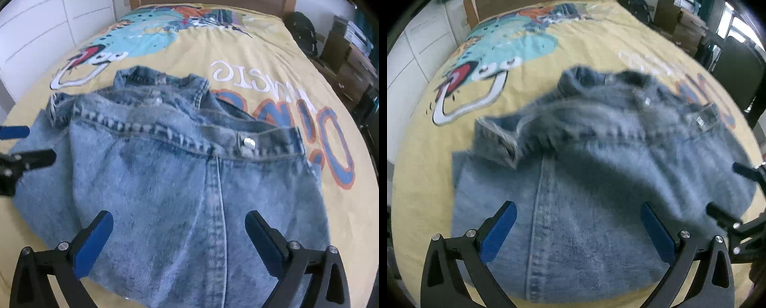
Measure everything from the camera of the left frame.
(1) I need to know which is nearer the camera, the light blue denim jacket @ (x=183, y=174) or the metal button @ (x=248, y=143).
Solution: light blue denim jacket
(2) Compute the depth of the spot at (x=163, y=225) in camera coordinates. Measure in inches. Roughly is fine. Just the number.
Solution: 5
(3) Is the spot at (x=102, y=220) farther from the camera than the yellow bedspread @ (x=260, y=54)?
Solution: no
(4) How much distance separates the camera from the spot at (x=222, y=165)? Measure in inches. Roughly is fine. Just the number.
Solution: 7
